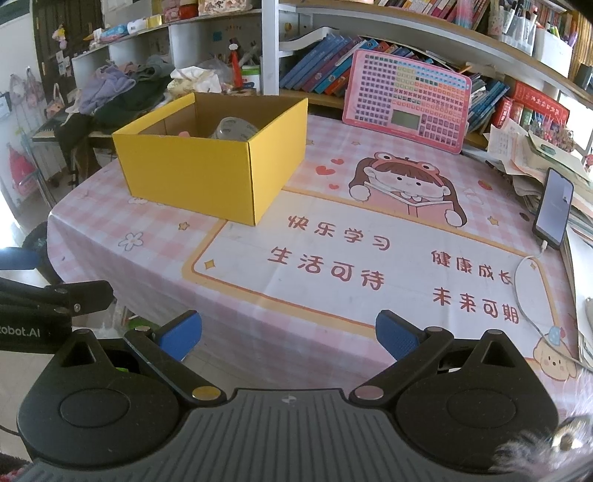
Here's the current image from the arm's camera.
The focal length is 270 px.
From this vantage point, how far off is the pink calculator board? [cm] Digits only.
56.5

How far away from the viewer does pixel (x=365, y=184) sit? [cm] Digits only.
43.6

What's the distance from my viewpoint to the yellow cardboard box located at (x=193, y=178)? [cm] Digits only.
33.1

